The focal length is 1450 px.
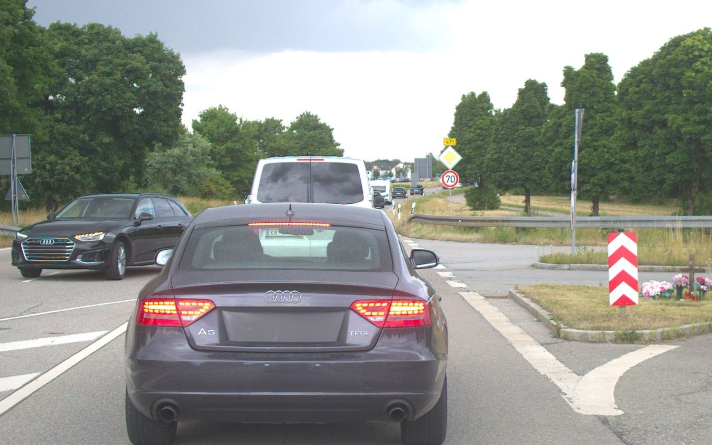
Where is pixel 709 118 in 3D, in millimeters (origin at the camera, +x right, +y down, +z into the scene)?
(16154, -4739, 66085)

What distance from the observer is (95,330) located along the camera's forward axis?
49.9ft

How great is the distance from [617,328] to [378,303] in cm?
706

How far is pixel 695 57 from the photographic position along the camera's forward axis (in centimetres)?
6679

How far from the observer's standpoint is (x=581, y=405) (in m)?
10.1

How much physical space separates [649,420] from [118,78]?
64.7m

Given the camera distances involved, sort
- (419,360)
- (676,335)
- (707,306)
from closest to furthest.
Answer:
(419,360) → (676,335) → (707,306)

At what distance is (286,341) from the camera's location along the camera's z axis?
7.41m

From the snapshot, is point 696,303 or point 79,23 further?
point 79,23

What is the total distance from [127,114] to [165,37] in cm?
450

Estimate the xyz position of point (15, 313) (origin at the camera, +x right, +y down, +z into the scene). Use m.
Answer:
(-4.07, 1.08, 17.30)

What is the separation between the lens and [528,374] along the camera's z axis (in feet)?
38.6

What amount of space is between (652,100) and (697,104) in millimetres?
2328

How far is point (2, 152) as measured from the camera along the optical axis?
4844 cm

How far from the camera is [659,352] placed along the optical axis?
13274 millimetres

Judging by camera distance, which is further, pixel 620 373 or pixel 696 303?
pixel 696 303

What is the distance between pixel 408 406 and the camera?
24.4ft

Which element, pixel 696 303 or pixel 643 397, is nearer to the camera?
pixel 643 397

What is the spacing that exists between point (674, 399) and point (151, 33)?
67.0 m

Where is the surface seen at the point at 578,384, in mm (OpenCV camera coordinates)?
(1718, 1241, 11150)

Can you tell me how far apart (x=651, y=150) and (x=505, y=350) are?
5770 cm

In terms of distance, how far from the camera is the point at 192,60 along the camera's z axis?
2993 inches

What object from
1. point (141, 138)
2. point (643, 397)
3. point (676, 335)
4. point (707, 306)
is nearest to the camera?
point (643, 397)
